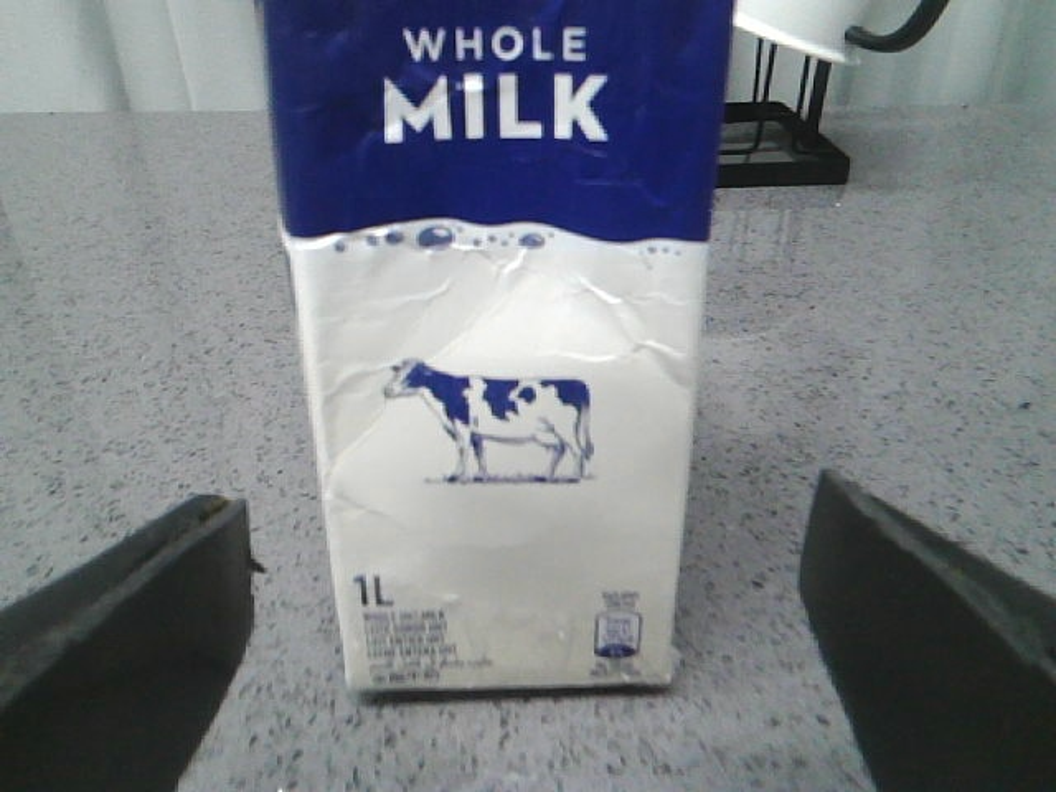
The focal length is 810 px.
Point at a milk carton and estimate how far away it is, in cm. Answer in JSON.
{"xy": [497, 165], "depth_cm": 13.1}
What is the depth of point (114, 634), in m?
0.070
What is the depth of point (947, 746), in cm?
7.4
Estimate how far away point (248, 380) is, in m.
0.308
